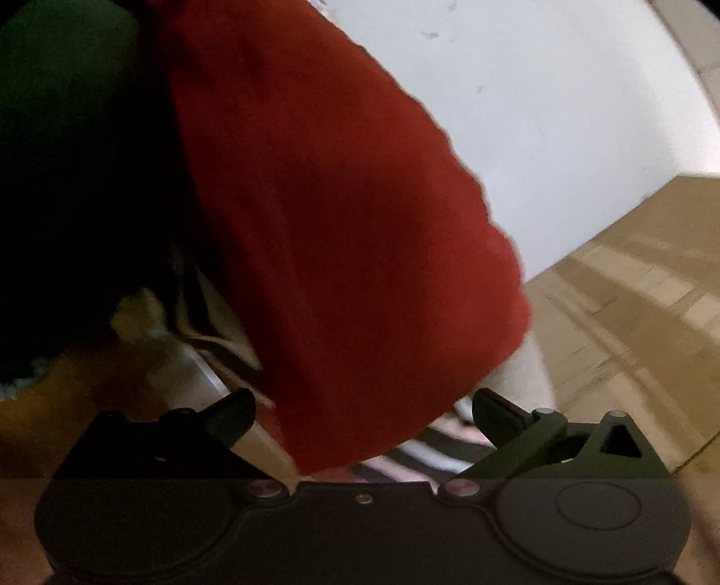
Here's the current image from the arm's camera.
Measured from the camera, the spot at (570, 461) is 6.0 cm away.
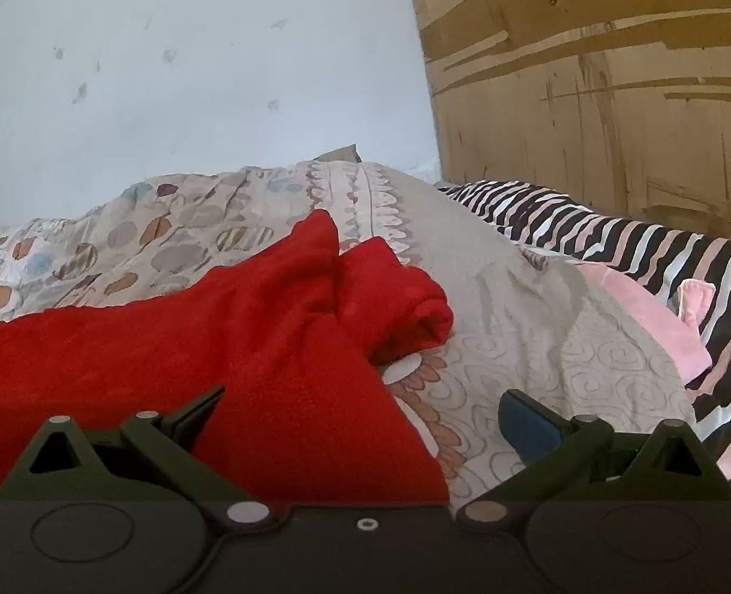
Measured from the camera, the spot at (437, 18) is 116.8 cm away.
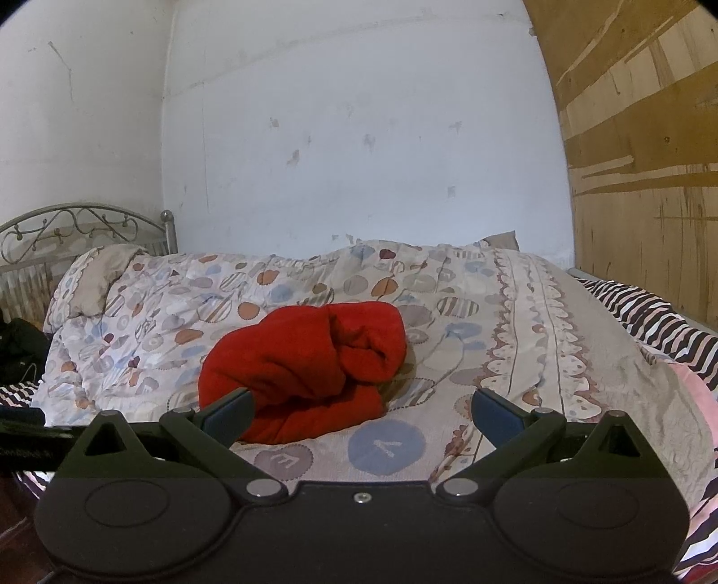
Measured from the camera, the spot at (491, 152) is 141.1 cm away.
